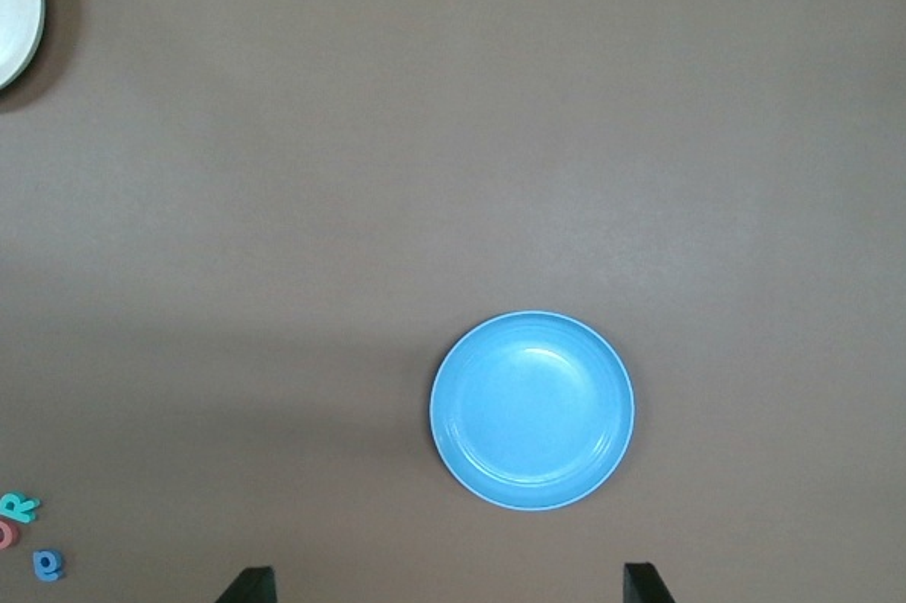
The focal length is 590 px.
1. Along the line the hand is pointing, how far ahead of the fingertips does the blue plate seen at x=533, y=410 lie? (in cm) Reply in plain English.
Along where the gripper points, the separation between its tips and the blue plate seen at x=533, y=410 is 42.2 cm.
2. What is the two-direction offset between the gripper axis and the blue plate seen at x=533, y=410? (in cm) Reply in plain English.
The in-plane displacement from the gripper axis to the blue plate seen at x=533, y=410 amounts to 5.8 cm right and 4.1 cm down.
